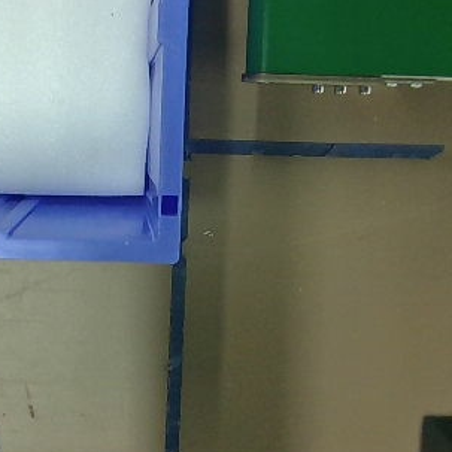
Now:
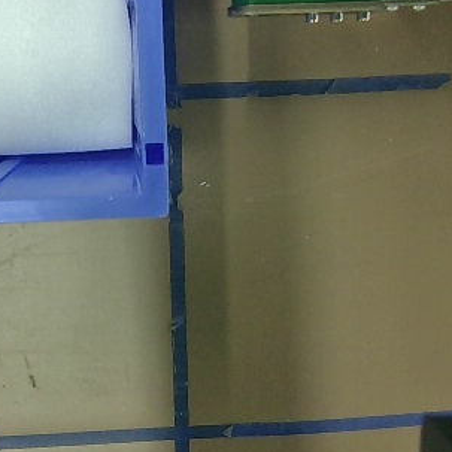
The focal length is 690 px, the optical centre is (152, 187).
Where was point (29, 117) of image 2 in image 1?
[50, 160]
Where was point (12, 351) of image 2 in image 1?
[15, 381]
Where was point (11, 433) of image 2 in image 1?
out of view
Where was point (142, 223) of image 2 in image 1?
[150, 267]
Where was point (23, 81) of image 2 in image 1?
[47, 127]
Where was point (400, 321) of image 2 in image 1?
[385, 375]
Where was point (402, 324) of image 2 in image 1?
[386, 378]
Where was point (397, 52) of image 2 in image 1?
[394, 123]
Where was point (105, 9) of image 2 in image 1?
[128, 67]
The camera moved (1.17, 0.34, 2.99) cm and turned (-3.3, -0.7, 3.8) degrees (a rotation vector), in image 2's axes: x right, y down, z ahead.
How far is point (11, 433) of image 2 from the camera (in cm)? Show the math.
In image 1: out of view, so can't triangulate
Depth by eye ≈ 48.4 cm
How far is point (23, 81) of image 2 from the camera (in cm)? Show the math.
In image 1: (47, 127)
Lens distortion: small
Without the rotation = (47, 127) rotated by (3.3, 0.7, -3.8) degrees = (50, 94)
Parallax in x = 50 − 23 = 27 px
Pixels from centre = 50 − 152 = -102 px
Depth = (focal length × move right − pixels from centre × move ahead) / parallax = (690 × 1.17 − (-102) × 2.99) / 27 = (807.3 − (-304.98)) / 27 = 1112.28 / 27 = 41.2 cm
